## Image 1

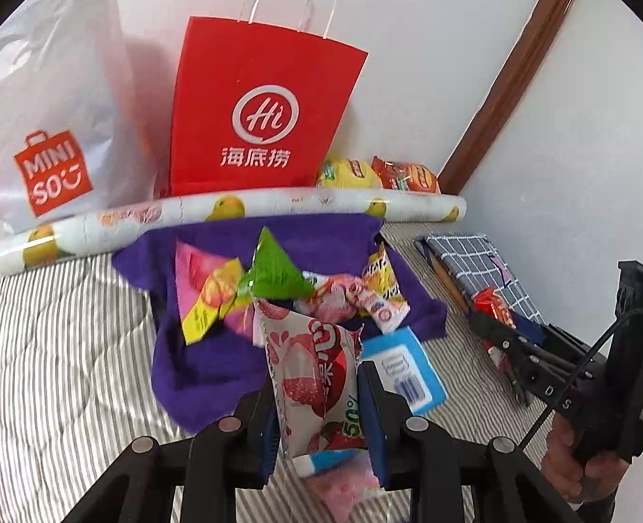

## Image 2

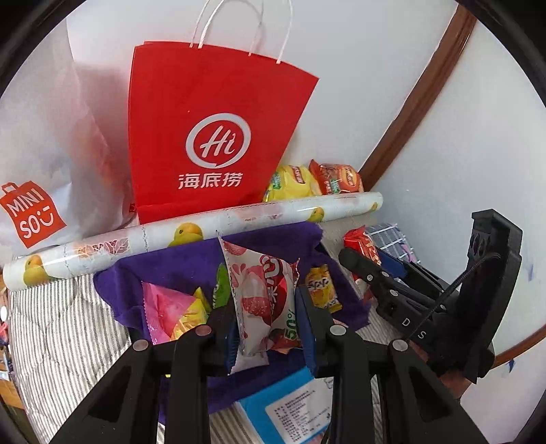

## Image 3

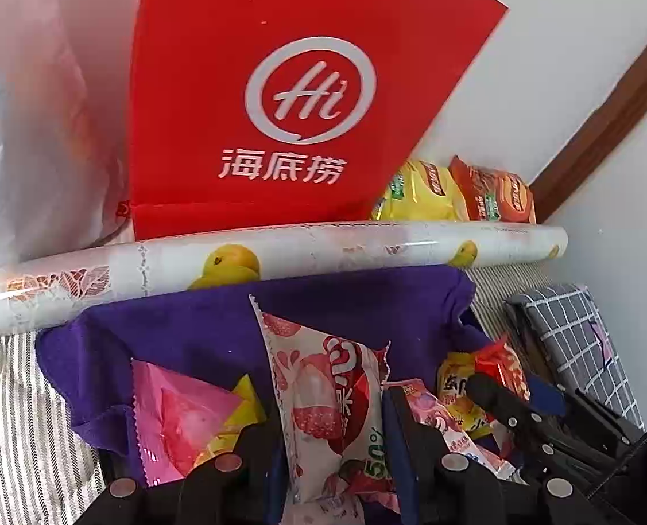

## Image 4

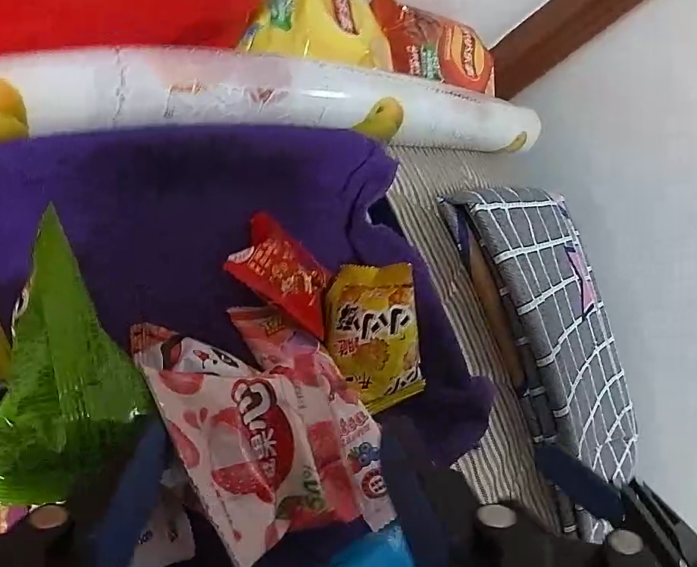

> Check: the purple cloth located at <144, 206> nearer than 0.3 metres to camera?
yep
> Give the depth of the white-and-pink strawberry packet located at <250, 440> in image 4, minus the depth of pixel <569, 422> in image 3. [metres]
-0.04 metres
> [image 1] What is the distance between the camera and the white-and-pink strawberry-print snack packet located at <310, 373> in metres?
0.11 metres
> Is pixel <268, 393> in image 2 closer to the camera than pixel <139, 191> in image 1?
yep
